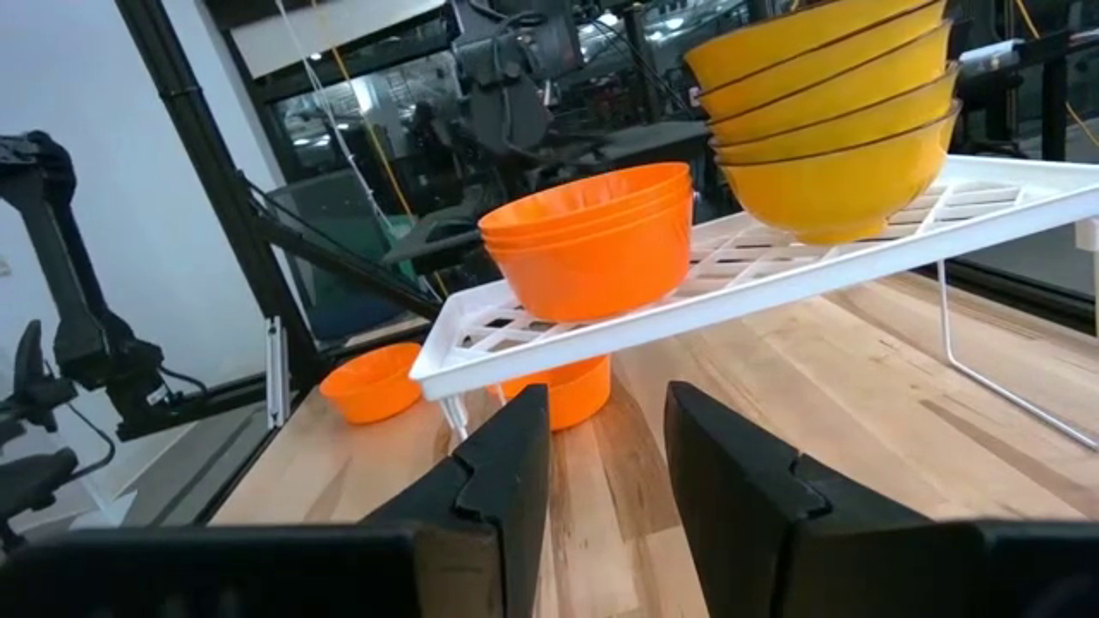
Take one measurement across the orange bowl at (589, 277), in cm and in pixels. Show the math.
Actual span: about 9.6 cm
Edge pixels: (513, 289), (689, 245)
Apparent span = sqrt((689 - 513)^2 + (289 - 245)^2) = 181 px
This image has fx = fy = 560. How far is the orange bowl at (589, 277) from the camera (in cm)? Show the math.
Depth = focal length * actual span / apparent span = 560 * 9.6 / 181 = 29.7 cm
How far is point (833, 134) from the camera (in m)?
0.249
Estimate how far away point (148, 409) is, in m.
0.786
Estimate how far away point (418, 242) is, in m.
1.311
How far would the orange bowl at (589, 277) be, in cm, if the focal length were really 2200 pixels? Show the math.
Depth = focal length * actual span / apparent span = 2200 * 9.6 / 181 = 116.7 cm
